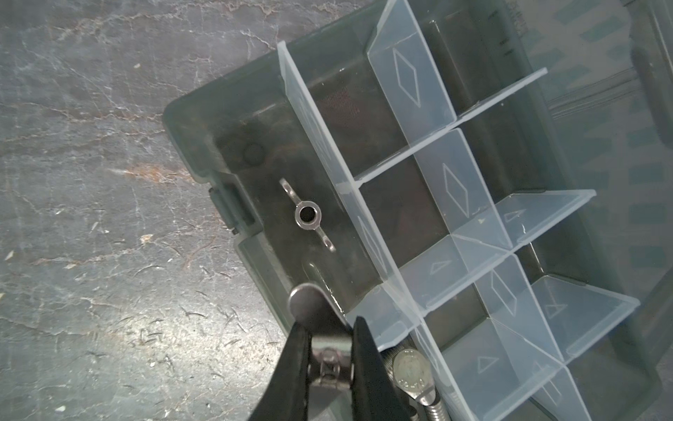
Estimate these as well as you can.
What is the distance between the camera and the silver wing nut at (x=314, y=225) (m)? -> 0.151
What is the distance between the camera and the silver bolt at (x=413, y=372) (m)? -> 0.148
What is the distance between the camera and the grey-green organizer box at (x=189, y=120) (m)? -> 0.124
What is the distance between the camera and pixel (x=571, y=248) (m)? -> 0.168
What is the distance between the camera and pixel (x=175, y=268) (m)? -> 0.158
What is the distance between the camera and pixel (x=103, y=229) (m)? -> 0.152
